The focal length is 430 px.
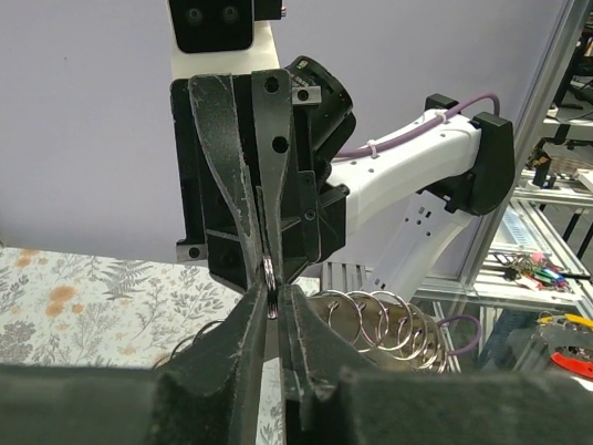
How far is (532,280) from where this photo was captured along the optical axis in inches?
36.50

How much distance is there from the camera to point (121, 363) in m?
0.655

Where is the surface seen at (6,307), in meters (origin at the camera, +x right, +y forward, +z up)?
(-0.516, 0.732, -0.150)

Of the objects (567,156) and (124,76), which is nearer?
(124,76)

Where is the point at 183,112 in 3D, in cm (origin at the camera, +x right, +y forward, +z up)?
(-5.7, 21.6, 5.5)

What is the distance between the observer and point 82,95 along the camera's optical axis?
745 mm

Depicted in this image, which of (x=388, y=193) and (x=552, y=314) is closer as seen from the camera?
(x=388, y=193)

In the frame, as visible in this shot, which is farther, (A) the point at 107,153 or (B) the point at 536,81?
(A) the point at 107,153

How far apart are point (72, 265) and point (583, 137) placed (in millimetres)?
1035

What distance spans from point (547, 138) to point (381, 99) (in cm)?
73.2

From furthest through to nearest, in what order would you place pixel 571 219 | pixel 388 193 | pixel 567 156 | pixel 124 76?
pixel 571 219
pixel 567 156
pixel 124 76
pixel 388 193

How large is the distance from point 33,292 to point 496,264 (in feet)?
3.121

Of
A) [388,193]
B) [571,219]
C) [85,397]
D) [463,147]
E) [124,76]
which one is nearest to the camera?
[85,397]

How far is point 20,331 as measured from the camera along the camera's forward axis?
2.263 ft

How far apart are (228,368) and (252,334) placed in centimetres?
2.0

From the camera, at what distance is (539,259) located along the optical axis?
99.0 cm

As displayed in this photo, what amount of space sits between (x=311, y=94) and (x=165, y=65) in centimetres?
56.3

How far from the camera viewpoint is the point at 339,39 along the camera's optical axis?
675 mm

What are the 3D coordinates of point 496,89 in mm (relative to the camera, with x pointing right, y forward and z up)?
(319, 704, 213)

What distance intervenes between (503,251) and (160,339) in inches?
30.72

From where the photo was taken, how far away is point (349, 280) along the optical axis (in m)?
0.874

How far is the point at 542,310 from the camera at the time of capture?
34.37 inches

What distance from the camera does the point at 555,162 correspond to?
50.33 inches
